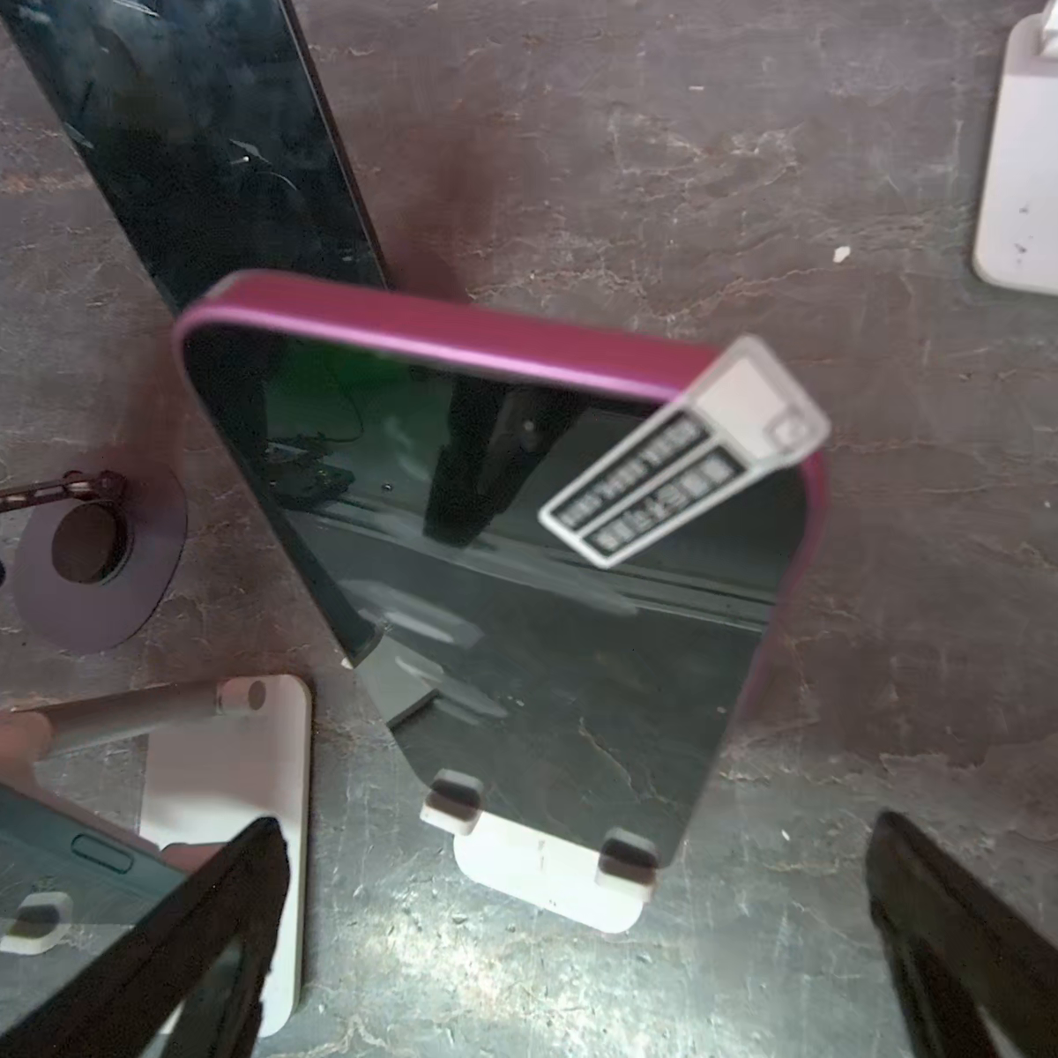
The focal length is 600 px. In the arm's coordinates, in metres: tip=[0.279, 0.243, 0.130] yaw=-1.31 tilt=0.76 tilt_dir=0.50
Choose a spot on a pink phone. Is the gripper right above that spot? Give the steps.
Pink phone: pixel (552, 677)
Going straight down, the gripper lands at: (597, 808)
Gap right in the image: about 0.001 m
Gap up in the image: about 0.024 m
Image right, in the arm's axes = (cos(yaw), sin(yaw)) = (cos(-1.31), sin(-1.31)) = (0.258, -0.966)
Image up, in the arm's axes = (-sin(yaw), cos(yaw)) = (0.966, 0.258)
Move = gap right * image right + gap up * image up = 0.001 * (0.258, -0.966) + 0.024 * (0.966, 0.258) = (0.023, 0.005) m
New position = tip + move = (0.279, 0.243) + (0.023, 0.005) = (0.302, 0.248) m
Length of the move = sqrt(0.023^2 + 0.005^2) = 0.024 m
Lined up (within 0.02 m)? 0.024 >= 0.02, so no
